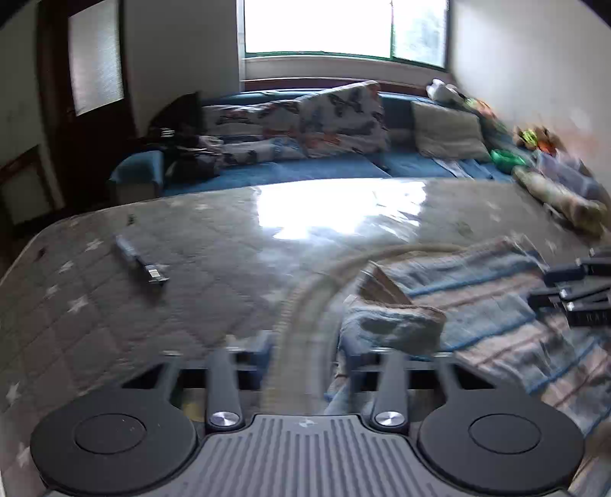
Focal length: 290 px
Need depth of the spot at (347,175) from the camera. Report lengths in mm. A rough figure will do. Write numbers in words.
One thousand three hundred thirty-eight millimetres.
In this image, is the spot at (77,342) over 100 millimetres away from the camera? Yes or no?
Yes.
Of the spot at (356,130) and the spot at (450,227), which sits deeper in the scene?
The spot at (356,130).
